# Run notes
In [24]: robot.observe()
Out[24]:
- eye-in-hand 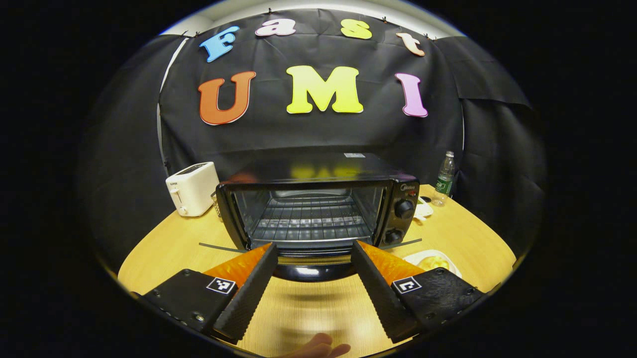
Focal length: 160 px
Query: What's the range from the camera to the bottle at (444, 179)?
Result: ~39 cm.
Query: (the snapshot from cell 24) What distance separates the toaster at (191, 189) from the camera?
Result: ~37 cm.
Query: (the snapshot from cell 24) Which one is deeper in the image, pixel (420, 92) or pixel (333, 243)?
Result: Pixel (420, 92).
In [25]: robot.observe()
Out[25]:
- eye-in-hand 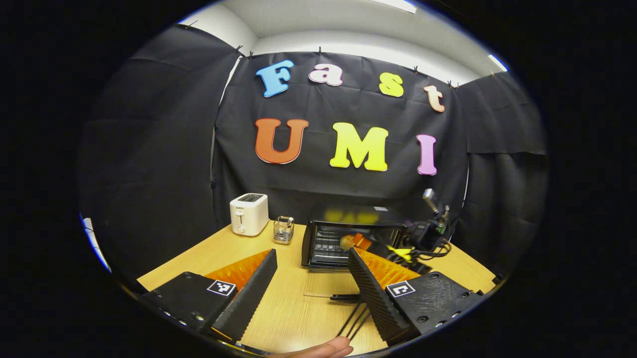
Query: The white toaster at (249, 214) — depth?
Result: ~55 cm.
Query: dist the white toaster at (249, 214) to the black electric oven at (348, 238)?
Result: ~37 cm.
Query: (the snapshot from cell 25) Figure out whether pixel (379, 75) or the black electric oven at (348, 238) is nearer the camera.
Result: The black electric oven at (348, 238).
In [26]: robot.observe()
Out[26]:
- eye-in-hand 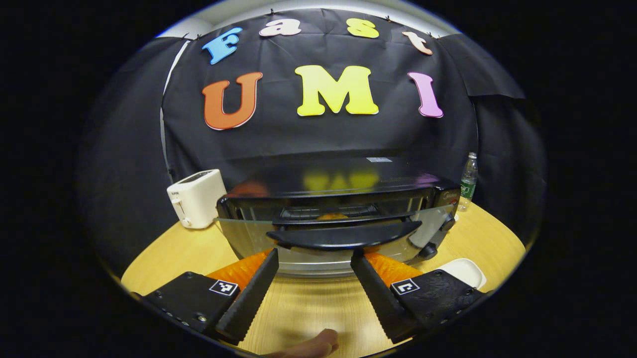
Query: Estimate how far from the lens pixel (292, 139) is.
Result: ~57 cm.
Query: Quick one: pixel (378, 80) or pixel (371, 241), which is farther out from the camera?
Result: Pixel (378, 80).
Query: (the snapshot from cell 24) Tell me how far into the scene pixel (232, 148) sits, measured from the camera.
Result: ~61 cm.
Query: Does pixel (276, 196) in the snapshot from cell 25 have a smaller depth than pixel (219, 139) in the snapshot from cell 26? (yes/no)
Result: No.
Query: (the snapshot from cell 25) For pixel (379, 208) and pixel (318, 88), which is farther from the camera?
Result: Pixel (318, 88).
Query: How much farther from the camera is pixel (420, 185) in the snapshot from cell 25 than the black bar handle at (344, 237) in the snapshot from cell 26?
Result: 71 cm.
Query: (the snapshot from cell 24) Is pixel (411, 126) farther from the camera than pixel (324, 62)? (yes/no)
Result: Yes.
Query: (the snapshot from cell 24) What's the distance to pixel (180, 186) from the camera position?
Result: ~34 cm.
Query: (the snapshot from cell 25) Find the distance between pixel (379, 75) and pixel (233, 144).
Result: ~108 cm.
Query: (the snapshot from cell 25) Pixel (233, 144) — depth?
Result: ~80 cm.
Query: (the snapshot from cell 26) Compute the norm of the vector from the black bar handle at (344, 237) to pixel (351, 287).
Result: ~17 cm.
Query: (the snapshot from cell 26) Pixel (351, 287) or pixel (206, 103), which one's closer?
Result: Pixel (351, 287).
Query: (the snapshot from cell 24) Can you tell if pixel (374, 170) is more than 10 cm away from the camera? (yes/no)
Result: Yes.
